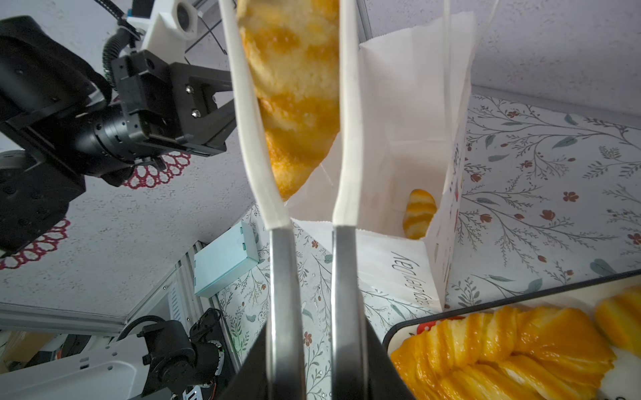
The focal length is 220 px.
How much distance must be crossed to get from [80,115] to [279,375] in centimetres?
27.9

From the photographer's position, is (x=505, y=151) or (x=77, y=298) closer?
(x=505, y=151)

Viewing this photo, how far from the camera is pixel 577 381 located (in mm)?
225

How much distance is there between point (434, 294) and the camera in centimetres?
23.5

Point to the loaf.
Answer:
[294, 87]

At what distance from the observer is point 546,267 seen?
300 millimetres

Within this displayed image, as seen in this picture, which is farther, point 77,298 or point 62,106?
point 77,298

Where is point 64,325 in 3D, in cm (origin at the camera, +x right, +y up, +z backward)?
(-60.1, -29.2, -52.9)

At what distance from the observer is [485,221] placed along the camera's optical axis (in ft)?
1.174

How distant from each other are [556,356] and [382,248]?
0.242m

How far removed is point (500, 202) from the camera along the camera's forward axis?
1.186 feet

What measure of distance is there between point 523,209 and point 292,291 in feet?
1.403

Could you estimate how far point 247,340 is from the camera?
17.29 inches

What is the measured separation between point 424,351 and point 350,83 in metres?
0.325

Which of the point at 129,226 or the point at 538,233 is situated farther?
the point at 129,226

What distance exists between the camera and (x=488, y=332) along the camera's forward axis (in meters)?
0.267

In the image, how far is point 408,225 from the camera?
1.278ft

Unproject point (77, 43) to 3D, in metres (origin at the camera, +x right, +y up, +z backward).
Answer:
(-0.397, 0.234, -0.368)
